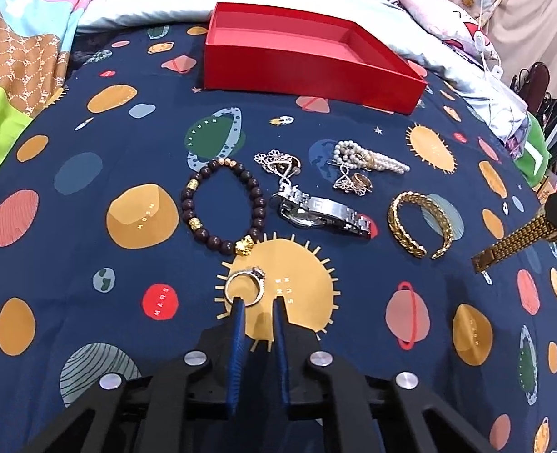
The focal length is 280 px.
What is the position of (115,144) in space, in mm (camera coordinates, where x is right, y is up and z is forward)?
(-125, 65, 184)

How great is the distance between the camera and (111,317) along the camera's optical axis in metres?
0.119

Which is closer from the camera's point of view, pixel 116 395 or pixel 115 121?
pixel 116 395

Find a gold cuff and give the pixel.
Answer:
(422, 223)

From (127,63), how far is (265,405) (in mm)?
375

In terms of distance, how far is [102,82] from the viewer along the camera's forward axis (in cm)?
23.7

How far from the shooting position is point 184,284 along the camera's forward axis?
139 millimetres

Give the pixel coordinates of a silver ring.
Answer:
[245,285]

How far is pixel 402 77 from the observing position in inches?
9.72

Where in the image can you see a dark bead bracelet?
[223, 205]

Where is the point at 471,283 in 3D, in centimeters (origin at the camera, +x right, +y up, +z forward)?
(15.3, -4.4, 17.9)

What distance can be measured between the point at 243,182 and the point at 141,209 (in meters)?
0.070

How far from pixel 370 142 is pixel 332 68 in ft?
0.266

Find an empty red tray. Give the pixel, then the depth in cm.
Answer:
(349, 73), 24.3 cm

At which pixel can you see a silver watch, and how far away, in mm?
(322, 212), 167 mm

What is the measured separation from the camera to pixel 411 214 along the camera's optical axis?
203 millimetres

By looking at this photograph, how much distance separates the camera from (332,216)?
16.8 cm

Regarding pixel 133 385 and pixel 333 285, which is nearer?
pixel 133 385

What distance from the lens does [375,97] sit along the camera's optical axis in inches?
10.59

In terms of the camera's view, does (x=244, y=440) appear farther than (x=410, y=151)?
No

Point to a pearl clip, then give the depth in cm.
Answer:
(372, 160), 21.4 cm

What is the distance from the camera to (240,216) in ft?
0.559

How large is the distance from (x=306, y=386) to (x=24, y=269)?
0.170 m
